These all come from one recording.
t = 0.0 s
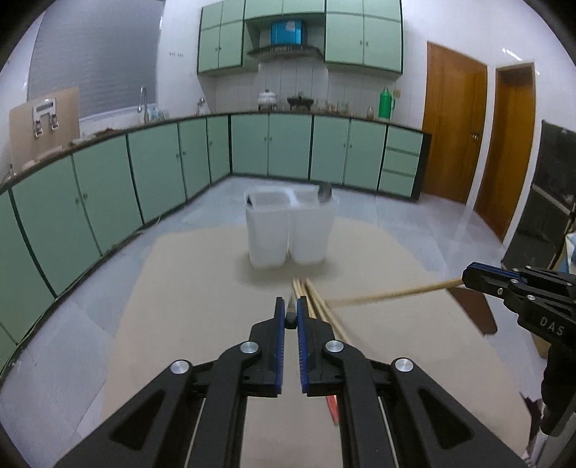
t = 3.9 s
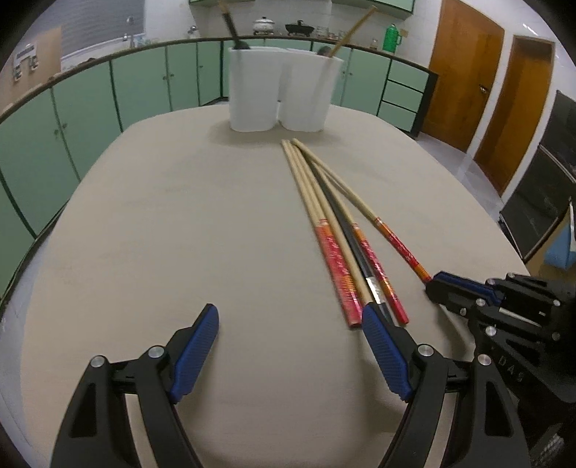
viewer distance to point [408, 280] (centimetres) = 15
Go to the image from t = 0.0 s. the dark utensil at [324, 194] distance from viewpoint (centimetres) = 40
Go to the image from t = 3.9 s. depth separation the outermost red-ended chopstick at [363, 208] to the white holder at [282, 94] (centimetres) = 7
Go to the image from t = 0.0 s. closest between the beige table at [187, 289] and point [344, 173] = beige table at [187, 289]
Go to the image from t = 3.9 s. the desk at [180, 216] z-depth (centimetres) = 17
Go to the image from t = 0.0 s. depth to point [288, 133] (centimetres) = 218
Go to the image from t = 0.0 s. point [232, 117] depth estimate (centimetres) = 223
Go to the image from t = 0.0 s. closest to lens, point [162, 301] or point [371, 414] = point [371, 414]
